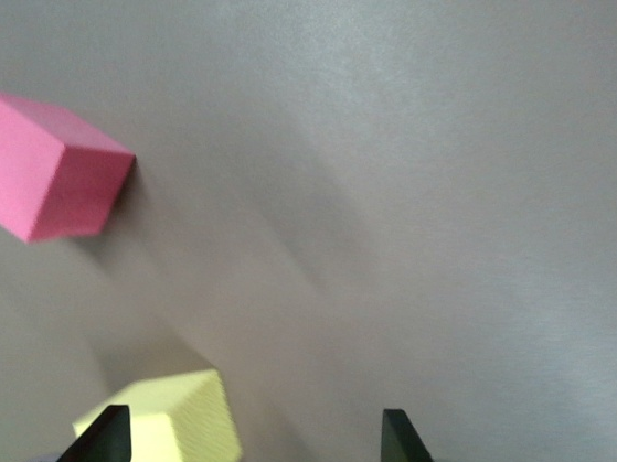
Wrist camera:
1. Report the horizontal and vertical correction that brings the gripper in line with the pink block. Give it in cm. Leave out the unit. Positive means right and up.
-11.9, 11.1
2. camera to the pink block distance pls
Give it in cm. Leave out the unit.
21.9
